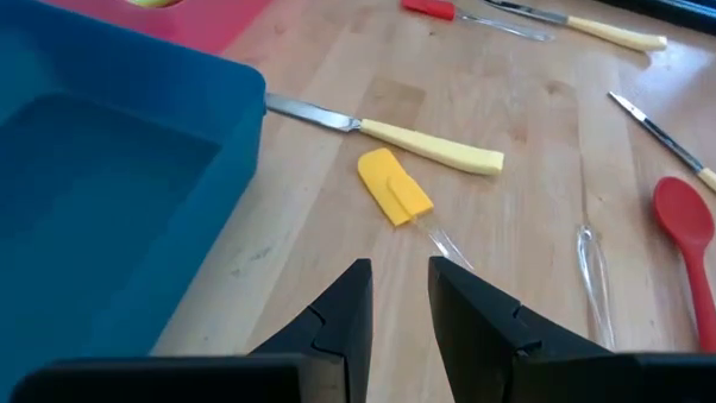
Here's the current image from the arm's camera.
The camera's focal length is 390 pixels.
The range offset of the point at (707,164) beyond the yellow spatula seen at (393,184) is 68 mm.
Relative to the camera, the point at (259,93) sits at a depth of 219 mm.
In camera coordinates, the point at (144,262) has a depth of 148 mm.
